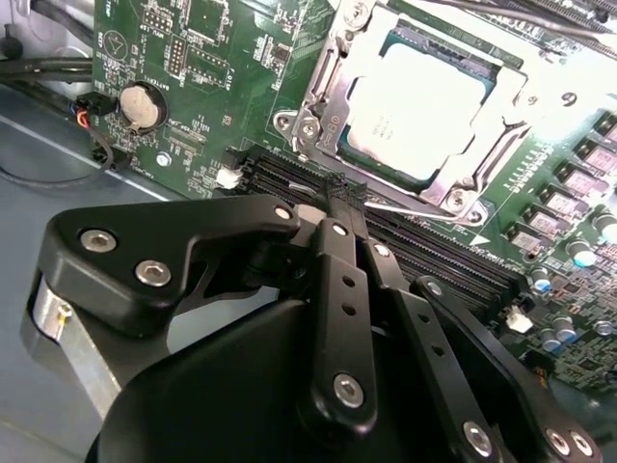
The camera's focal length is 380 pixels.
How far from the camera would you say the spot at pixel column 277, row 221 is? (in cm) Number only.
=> 10.7
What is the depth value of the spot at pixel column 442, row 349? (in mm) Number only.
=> 84
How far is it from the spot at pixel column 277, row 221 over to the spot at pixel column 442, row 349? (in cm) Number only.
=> 5.3
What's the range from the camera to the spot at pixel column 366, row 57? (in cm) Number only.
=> 14.0
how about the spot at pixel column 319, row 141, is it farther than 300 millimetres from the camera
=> No.
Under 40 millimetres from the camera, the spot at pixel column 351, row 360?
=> No.
